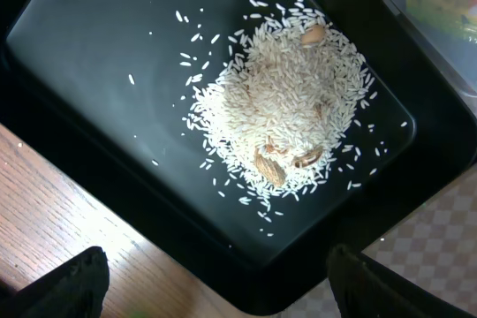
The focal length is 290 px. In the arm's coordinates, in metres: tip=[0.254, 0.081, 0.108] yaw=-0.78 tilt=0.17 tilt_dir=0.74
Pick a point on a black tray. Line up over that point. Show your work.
Black tray: at (77, 117)
Spot straight below the gripper: (213, 160)
Gap right in the picture ≈ -0.095 m
Gap up in the picture ≈ 0.030 m
Picture right, in the arm's axes = (cos(yaw), sin(yaw)) = (cos(-0.78), sin(-0.78)) = (0.711, -0.703)
Picture up, in the arm's axes = (-sin(yaw), cos(yaw)) = (0.703, 0.711)
Move = gap right × picture right + gap up × picture up = -0.095 × (0.711, -0.703) + 0.030 × (0.703, 0.711) = (-0.046, 0.088) m
New position = tip + move = (0.254, 0.081) + (-0.046, 0.088) = (0.208, 0.169) m
Distance to move = √((-0.046)² + 0.088²) = 0.099 m
Lined up before moving (within 0.02 m)? 0.099 ≥ 0.02, so no
